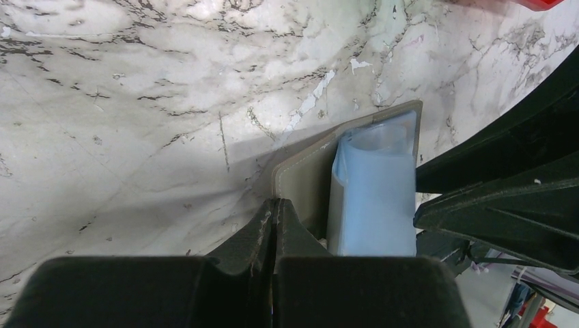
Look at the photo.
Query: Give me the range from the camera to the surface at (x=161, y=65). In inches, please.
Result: I'd estimate 4.8 inches.
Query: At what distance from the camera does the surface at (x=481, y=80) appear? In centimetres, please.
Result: The depth is 29.3 centimetres.
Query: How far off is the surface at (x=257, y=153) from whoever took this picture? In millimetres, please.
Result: That's 164 millimetres.
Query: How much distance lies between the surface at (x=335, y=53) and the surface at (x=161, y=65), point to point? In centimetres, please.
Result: Best guess: 9.8 centimetres.
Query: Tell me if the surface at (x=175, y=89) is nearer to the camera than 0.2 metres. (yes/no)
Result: Yes
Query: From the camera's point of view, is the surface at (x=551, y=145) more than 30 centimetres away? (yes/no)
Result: No
